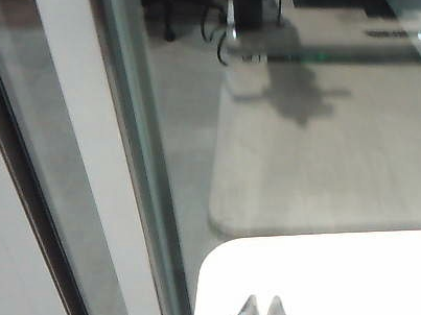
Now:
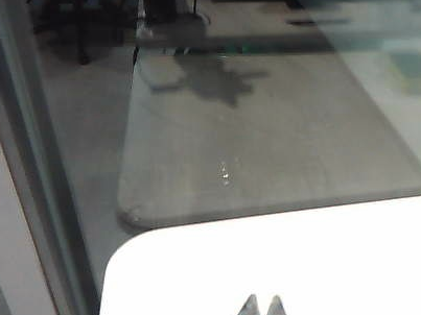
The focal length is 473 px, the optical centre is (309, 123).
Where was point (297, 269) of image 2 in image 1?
[361, 292]
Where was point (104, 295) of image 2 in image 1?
[197, 296]
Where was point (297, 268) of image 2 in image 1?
[361, 291]
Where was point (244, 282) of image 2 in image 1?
[314, 299]
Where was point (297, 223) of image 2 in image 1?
[363, 247]
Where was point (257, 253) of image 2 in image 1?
[326, 273]
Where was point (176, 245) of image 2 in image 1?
[257, 257]
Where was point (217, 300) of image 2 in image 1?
[291, 313]
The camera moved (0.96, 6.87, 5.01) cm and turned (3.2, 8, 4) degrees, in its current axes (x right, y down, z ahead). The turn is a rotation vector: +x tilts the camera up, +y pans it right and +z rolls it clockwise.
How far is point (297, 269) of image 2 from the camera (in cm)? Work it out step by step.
Match in image 1: (361, 292)
Lens distortion: small
Corrected for the turn = (361, 292) rotated by (-3.2, -8, -4) degrees = (308, 319)
Parallax in y = 319 - 269 = 50 px
Pixels from centre = 319 - 123 = 196 px
Depth = (focal length * move down - pixels from centre * move ahead) / parallax = (473 * 6.87 - 196 * 5.01) / 50 = (3249.51 - 981.96) / 50 = 2267.55 / 50 = 45.4 cm
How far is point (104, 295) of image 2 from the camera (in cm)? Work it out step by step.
Match in image 1: (197, 296)
Lens distortion: small
Corrected for the turn = (197, 296) rotated by (-3.2, -8, -4) degrees = (135, 345)
Parallax in y = 345 - 295 = 50 px
Pixels from centre = 345 - 123 = 222 px
Depth = (focal length * move down - pixels from centre * move ahead) / parallax = (473 * 6.87 - 222 * 5.01) / 50 = (3249.51 - 1112.22) / 50 = 2137.29 / 50 = 42.7 cm
